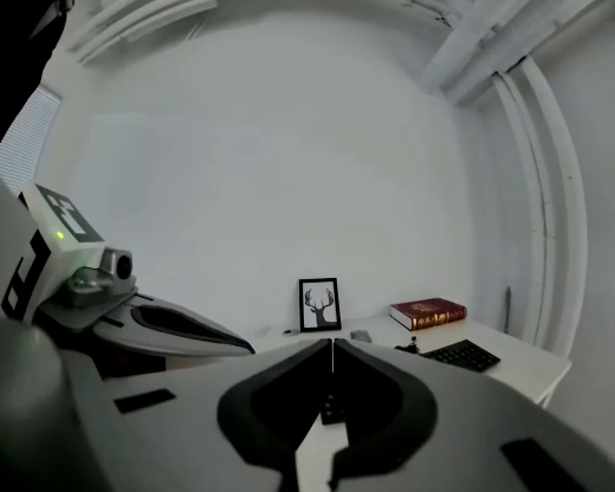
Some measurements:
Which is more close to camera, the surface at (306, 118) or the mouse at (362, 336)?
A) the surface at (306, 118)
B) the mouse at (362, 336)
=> B
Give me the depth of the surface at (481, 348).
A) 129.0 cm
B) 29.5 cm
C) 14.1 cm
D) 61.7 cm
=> B
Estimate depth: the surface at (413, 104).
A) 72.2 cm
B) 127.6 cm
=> A
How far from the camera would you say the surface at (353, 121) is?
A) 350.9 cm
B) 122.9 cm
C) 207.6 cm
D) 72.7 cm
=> D
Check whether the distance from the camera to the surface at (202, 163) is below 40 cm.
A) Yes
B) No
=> B
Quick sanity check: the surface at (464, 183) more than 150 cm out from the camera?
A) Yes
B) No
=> B
